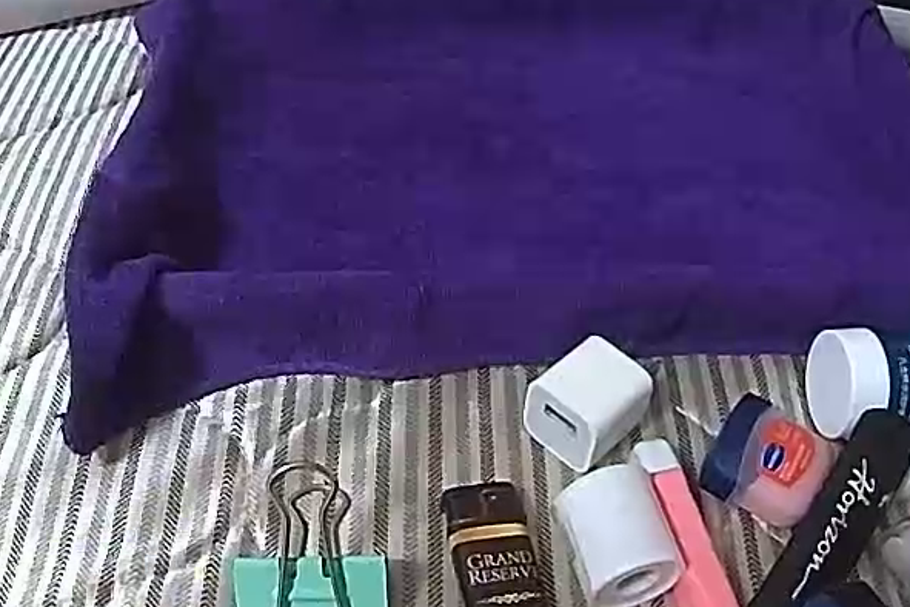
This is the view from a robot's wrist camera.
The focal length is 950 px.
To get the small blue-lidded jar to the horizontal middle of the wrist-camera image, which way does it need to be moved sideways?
left

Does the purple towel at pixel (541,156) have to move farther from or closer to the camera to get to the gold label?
closer

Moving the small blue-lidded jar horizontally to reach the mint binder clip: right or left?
left

